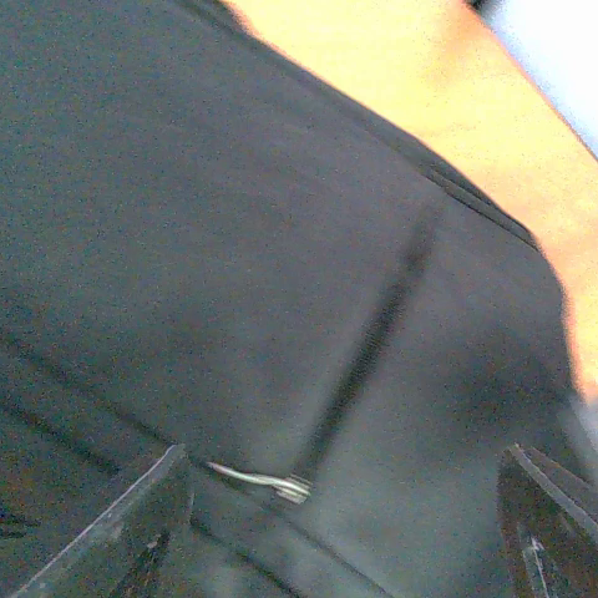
I can touch the black fabric at (187, 224) with my fingertips by moving 0.067 metres to the left, 0.014 metres up and 0.128 metres forward.
